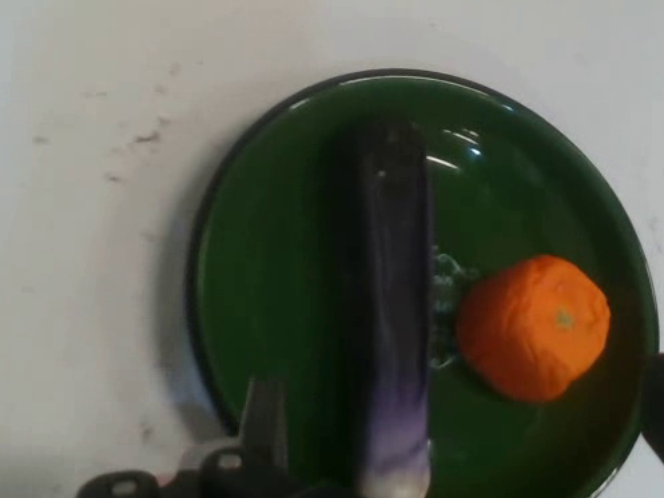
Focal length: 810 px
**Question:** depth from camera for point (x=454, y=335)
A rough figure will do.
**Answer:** 38 cm

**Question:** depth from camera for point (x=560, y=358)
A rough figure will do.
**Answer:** 34 cm

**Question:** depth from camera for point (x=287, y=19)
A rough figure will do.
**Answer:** 43 cm

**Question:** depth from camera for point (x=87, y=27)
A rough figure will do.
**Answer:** 40 cm

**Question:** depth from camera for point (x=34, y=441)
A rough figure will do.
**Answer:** 33 cm

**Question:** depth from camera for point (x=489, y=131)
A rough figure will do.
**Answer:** 41 cm

